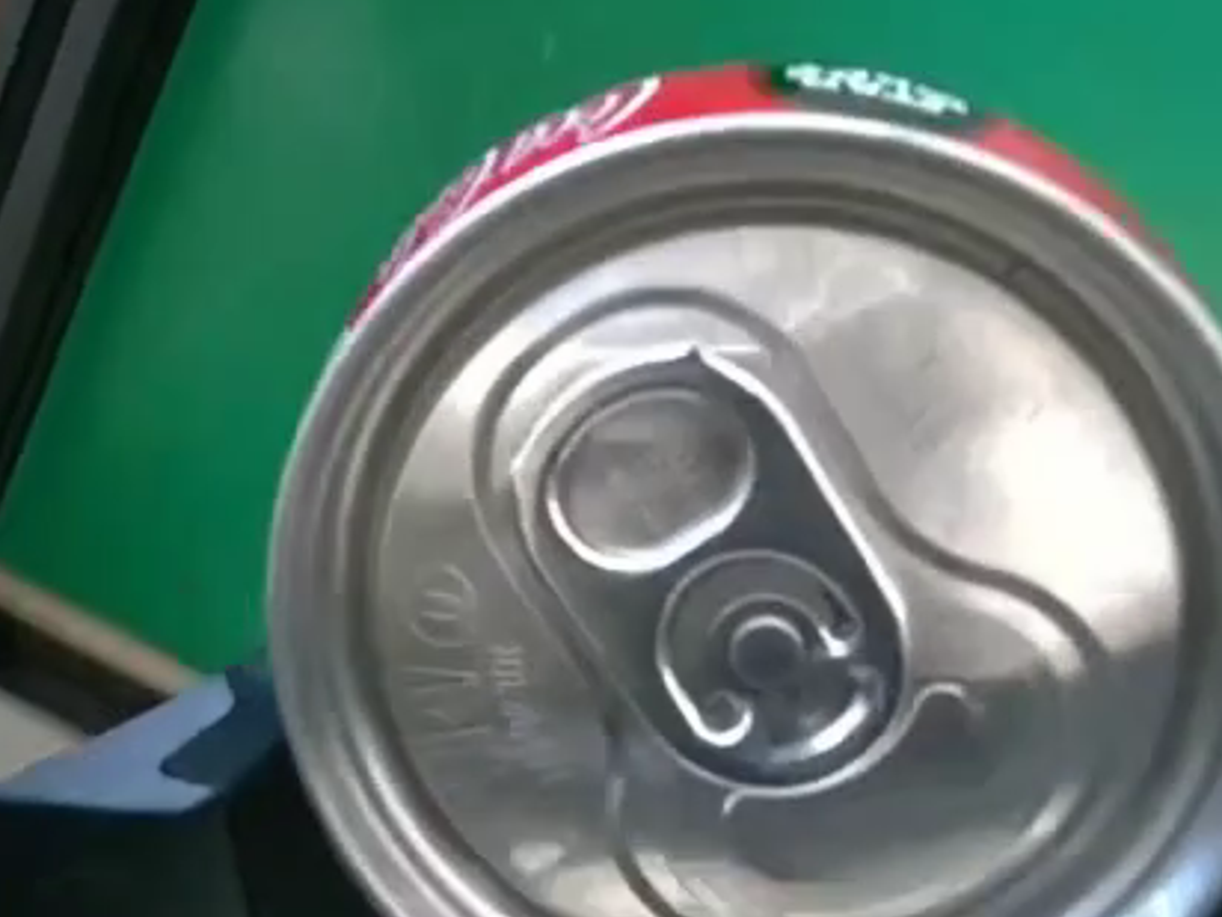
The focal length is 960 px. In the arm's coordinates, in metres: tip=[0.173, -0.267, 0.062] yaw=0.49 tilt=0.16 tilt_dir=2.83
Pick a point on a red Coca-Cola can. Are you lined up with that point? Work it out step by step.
Red Coca-Cola can: at (787, 550)
Going straight down, the gripper lands at: (749, 593)
Gap right in the image ≈ 0.003 m
Gap up in the image ≈ 0.022 m
Image right, in the arm's axes = (cos(yaw), sin(yaw)) = (cos(0.49), sin(0.49)) = (0.882, 0.471)
Image up, in the arm's axes = (-sin(yaw), cos(yaw)) = (-0.471, 0.882)
Move = gap right × image right + gap up × image up = 0.003 × (0.882, 0.471) + 0.022 × (-0.471, 0.882) = (-0.008, 0.021) m
New position = tip + move = (0.173, -0.267) + (-0.008, 0.021) = (0.165, -0.246) m
Distance to move = √((-0.008)² + 0.021²) = 0.022 m
Lined up (within 0.02 m)? 0.022 ≥ 0.02, so no
